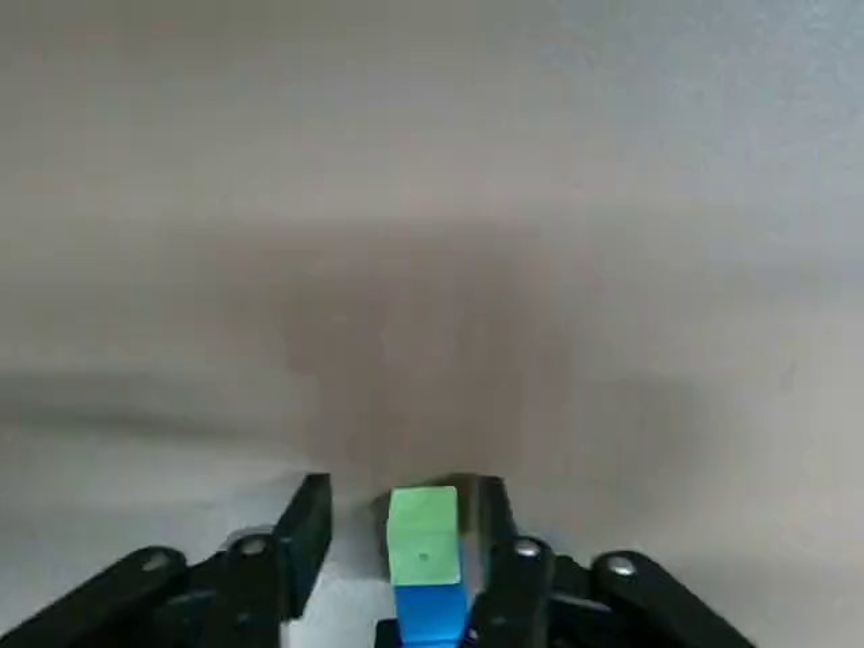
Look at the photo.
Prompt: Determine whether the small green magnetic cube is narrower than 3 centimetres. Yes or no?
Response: Yes.

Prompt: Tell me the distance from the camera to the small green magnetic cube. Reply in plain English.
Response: Measured from the camera, the small green magnetic cube is 14.4 centimetres away.

